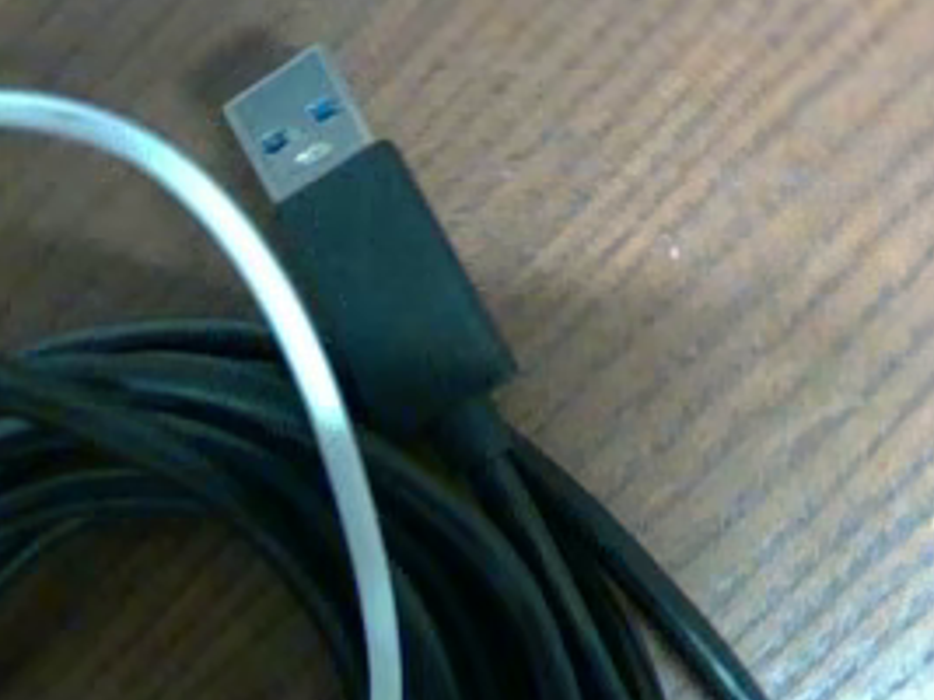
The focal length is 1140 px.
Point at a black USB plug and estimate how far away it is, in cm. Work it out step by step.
Pixel: (425, 358)
Edges: (266, 76), (451, 414)
Span in the image = √((451 − 266)² + (414 − 76)²) = 385 px
True span ≈ 4.0 cm
Depth = focal length × true span ÷ span in the image = 1140 × 4.0 ÷ 385 = 11.8 cm
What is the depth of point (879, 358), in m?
0.125
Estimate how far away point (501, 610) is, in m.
0.113
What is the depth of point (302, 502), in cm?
11.3
